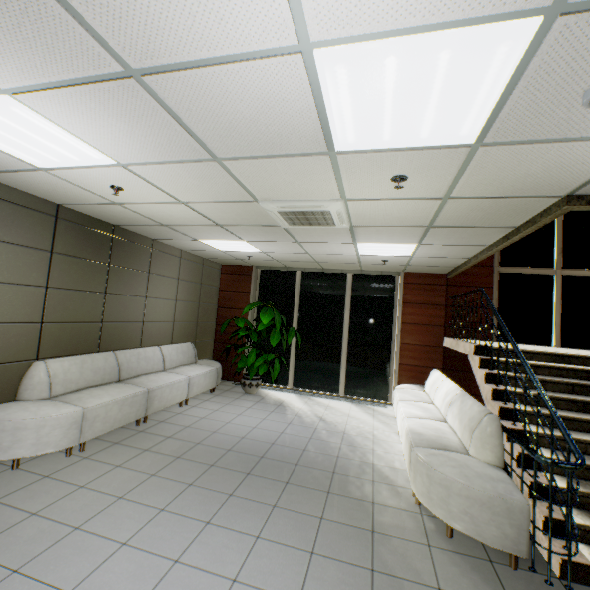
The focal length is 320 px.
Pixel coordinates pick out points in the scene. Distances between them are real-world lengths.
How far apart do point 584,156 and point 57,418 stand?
18.6ft

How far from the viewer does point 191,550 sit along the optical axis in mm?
2658

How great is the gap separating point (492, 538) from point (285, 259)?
19.2ft

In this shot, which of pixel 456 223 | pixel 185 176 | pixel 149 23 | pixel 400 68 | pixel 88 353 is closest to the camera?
pixel 149 23

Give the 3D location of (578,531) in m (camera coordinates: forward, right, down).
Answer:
(2.75, 2.35, 1.96)

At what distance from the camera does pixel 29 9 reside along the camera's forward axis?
139 centimetres

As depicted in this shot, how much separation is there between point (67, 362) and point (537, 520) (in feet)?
19.4

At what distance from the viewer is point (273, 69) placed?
1661 millimetres

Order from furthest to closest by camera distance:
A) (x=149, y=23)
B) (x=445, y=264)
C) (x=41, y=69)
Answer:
(x=445, y=264), (x=41, y=69), (x=149, y=23)

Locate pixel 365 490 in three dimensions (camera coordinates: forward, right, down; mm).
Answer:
(3862, 836, 2327)

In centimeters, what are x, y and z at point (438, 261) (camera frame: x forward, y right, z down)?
(637, 282, -67)

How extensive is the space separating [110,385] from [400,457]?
184 inches

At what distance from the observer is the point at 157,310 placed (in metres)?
6.63

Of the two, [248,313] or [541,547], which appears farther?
[248,313]

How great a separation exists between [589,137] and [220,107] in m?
2.38

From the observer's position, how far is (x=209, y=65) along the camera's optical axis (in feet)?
5.49

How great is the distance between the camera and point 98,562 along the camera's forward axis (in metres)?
2.44

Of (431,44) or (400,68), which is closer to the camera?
(431,44)

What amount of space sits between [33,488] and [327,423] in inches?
174

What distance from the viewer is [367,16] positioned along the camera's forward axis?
1337 mm

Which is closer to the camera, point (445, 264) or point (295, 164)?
point (295, 164)

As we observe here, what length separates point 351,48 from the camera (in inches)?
59.1

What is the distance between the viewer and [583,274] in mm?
7296
